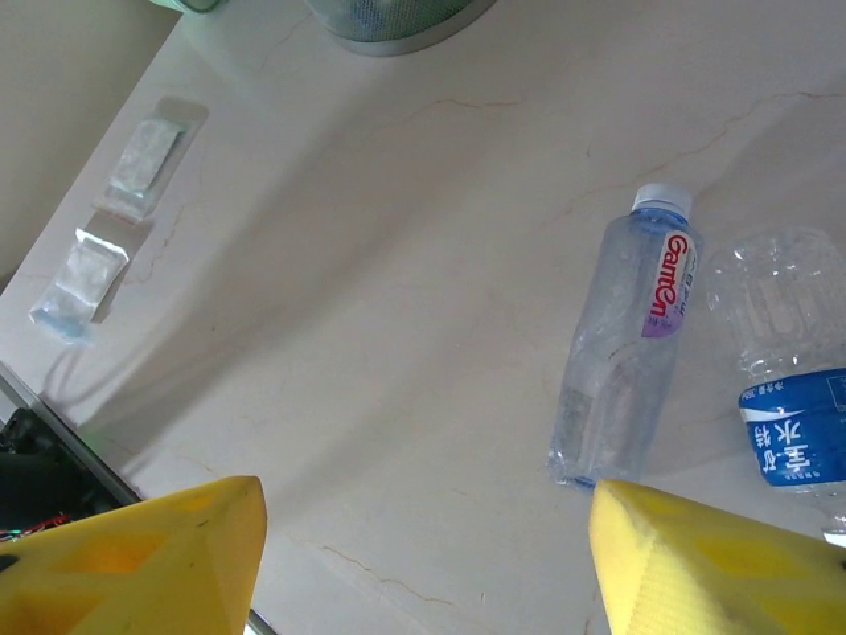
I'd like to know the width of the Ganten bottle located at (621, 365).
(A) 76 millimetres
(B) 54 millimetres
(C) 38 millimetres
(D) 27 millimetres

B

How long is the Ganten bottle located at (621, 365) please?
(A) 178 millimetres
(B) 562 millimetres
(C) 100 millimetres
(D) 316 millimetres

A

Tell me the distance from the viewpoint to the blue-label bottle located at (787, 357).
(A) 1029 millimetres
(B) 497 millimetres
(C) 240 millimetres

C

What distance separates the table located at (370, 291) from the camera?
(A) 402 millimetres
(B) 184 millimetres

A

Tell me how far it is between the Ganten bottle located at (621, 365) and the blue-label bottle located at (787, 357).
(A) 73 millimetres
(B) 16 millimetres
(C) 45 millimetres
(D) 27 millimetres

A

